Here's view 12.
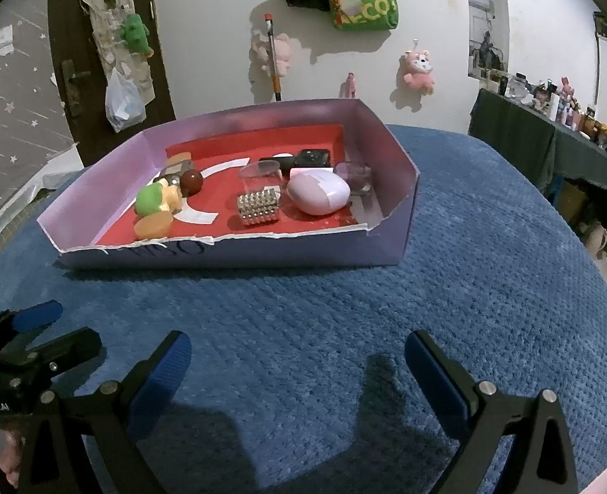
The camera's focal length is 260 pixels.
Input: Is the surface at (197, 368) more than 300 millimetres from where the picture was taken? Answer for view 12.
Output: No
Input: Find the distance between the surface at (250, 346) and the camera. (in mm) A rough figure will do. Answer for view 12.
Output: I'd say 134 millimetres.
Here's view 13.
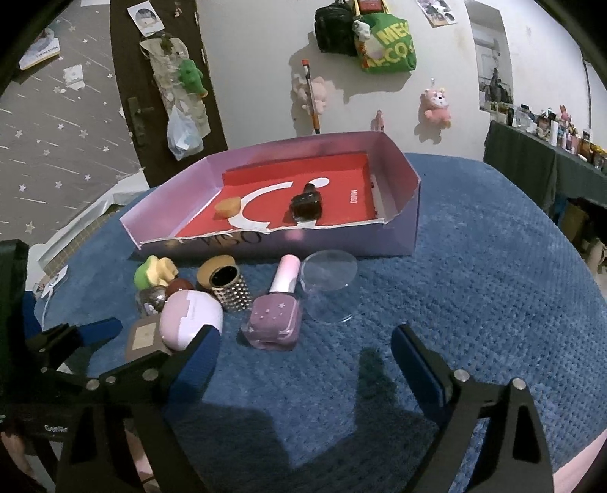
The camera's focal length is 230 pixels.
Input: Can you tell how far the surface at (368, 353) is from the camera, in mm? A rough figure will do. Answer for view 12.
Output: Looks like 126 millimetres.
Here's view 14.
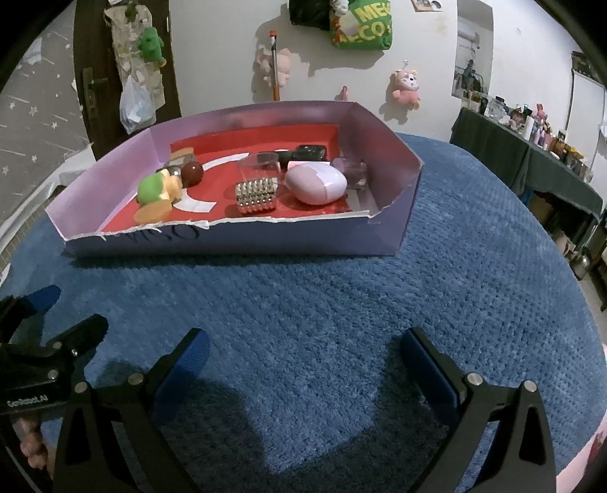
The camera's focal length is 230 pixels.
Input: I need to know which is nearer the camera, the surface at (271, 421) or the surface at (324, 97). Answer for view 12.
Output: The closer one is the surface at (271, 421).
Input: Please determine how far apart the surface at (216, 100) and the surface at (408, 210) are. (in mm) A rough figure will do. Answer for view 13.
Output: Somewhere around 1710 millimetres.
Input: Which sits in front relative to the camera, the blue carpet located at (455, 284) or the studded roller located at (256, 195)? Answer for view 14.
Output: The closer one is the blue carpet.
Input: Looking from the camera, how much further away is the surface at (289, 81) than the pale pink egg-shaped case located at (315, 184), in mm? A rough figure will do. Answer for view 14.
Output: Just about 876 millimetres.
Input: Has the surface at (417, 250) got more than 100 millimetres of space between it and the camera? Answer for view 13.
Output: Yes
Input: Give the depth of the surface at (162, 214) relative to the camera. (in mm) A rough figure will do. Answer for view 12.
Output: About 209 millimetres.
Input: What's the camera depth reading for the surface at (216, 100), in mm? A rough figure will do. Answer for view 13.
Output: Close to 1257 millimetres.
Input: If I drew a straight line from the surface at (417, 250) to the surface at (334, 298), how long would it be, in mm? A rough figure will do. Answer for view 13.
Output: The distance is about 100 millimetres.
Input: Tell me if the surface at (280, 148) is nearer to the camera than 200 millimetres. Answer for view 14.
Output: No
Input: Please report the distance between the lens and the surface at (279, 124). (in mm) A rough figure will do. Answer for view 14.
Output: It's 274 millimetres away.
